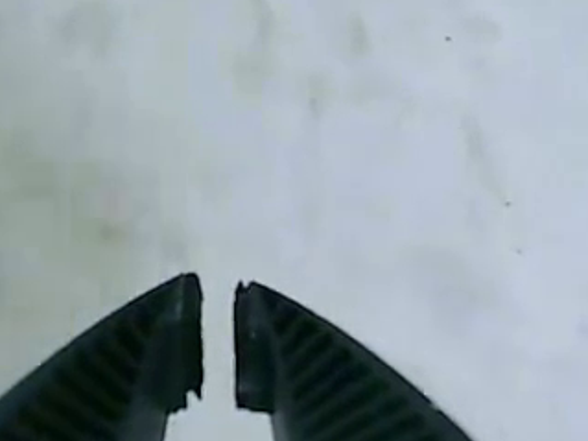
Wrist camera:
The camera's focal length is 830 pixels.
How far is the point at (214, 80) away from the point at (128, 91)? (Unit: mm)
21 millimetres.
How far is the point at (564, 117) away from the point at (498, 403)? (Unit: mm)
69 millimetres.
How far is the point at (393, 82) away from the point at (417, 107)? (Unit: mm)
8 millimetres.
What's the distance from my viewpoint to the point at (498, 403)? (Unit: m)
0.191 metres.
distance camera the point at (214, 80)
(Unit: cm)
19.6 centimetres.
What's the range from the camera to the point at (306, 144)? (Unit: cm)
19.5 centimetres.
